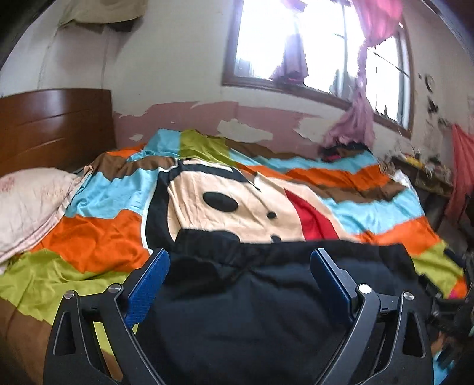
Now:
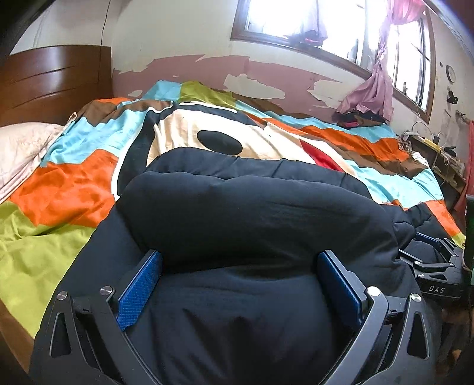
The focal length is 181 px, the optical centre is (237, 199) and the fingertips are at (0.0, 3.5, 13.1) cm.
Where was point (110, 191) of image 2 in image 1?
[142, 245]
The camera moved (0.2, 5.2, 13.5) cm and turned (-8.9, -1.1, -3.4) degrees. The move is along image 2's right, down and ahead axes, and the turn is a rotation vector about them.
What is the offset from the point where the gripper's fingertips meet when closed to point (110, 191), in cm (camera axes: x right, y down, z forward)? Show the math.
In image 1: (142, 245)
Lens distortion: too large to triangulate
Depth: about 26.2 cm
Right of the camera: about -22.3 cm
Down from the camera: about -1.3 cm
Offset = (right, down, depth) - fingertips = (-22.3, -1.3, 26.2) - (0.0, 3.5, 13.1) = (-22.3, -4.8, 13.1) cm
Between the fingers? no
